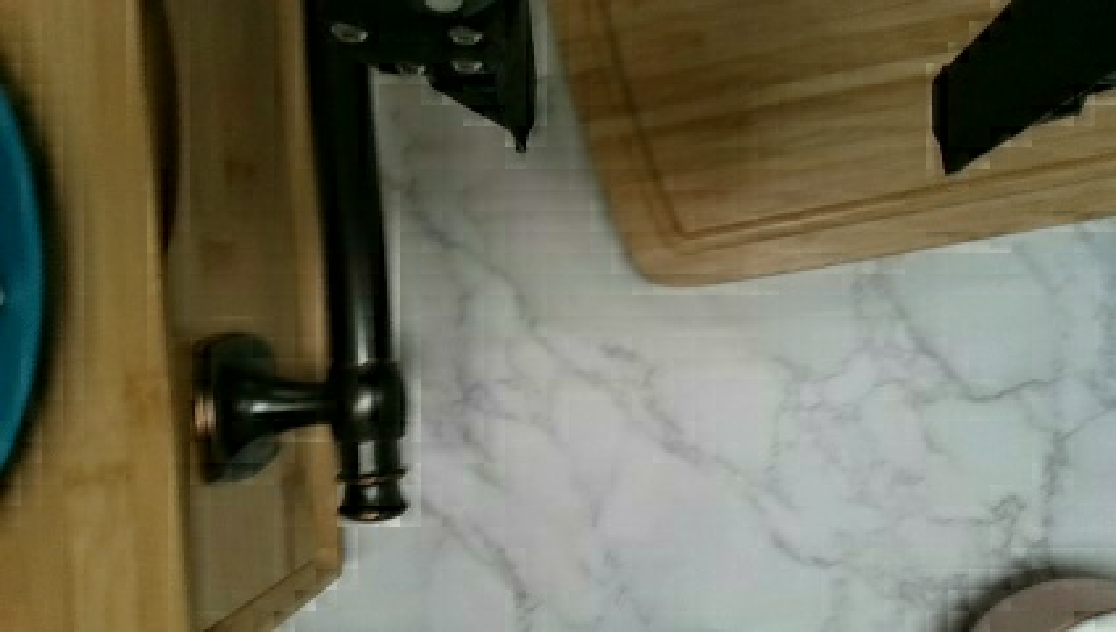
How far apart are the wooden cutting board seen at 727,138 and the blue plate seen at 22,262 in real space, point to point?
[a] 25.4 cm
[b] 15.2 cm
a
